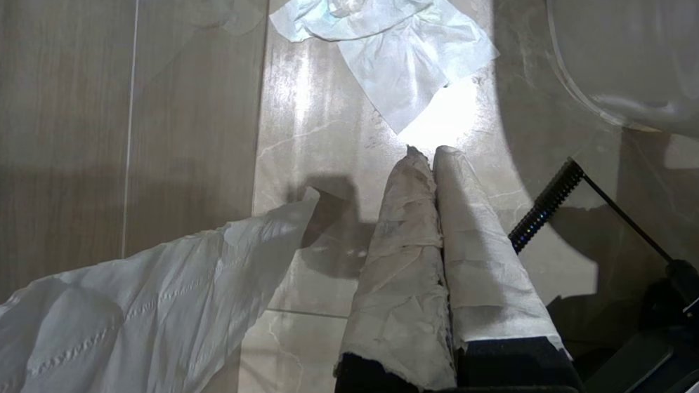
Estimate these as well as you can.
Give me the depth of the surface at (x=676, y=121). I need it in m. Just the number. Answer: 0.406
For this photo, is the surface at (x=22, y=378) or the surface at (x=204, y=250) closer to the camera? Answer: surface at (x=22, y=378)
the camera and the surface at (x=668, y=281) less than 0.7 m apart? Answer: yes
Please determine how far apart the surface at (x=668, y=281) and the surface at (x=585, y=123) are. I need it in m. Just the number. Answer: 0.214
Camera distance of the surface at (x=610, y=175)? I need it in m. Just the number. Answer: 0.568
